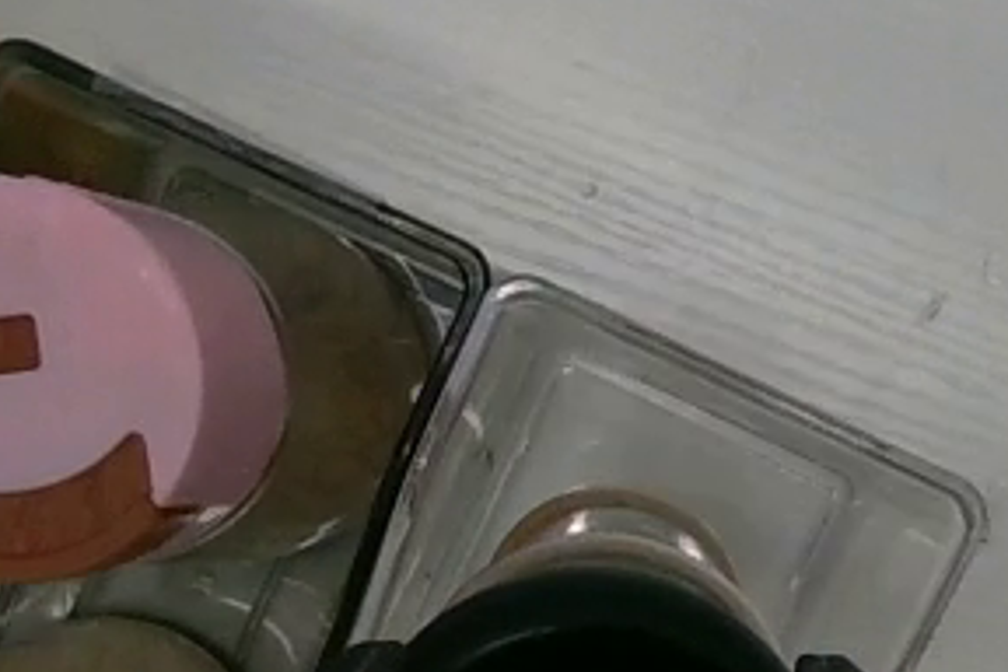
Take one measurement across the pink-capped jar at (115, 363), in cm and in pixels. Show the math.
True span ~ 4.2 cm
Opposite edges: (115, 197), (115, 565)
Span in pixels = 565 - 197 = 368 px
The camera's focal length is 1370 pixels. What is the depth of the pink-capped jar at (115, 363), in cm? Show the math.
Depth = focal length * true span / span in pixels = 1370 * 4.2 / 368 = 15.6 cm
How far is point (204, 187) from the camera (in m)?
0.216
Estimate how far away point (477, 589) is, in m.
0.122
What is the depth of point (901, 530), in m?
0.264
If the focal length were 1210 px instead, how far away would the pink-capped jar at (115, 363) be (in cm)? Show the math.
Depth = focal length * true span / span in pixels = 1210 * 4.2 / 368 = 13.8 cm
